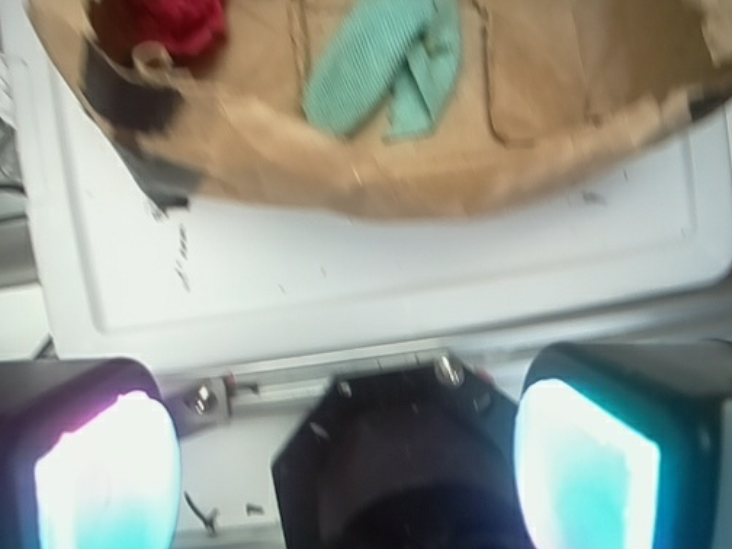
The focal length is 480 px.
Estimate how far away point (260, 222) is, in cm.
28.2
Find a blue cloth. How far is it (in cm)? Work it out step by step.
Position in the image: (397, 47)
Endpoints: (339, 26), (449, 95)
Size in pixels = √((449 - 339)² + (95 - 26)²) = 130 px
Actual size ≈ 7.0 cm
Depth = focal length × actual size / size in pixels = 480 × 7.0 / 130 = 25.8 cm
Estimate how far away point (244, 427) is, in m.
0.298
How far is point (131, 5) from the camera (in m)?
0.231
